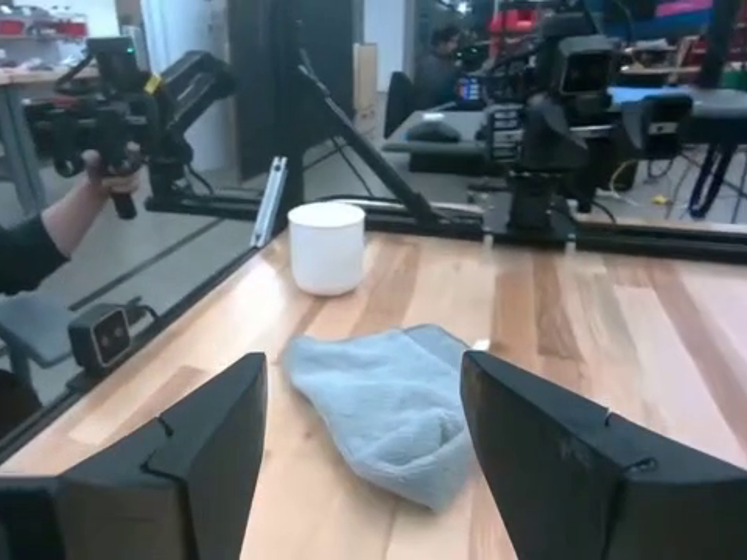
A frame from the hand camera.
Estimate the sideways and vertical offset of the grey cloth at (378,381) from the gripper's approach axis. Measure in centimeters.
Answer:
The gripper should go 3.9 centimeters right and 16.1 centimeters down.
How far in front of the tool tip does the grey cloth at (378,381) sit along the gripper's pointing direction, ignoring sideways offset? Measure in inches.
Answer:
10.2 inches ahead.
